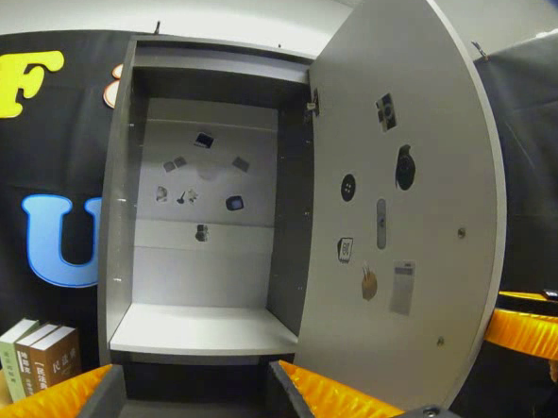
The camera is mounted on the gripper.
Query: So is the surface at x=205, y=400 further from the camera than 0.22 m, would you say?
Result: yes
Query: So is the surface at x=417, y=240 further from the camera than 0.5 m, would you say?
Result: no
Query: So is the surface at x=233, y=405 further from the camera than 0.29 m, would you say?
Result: yes
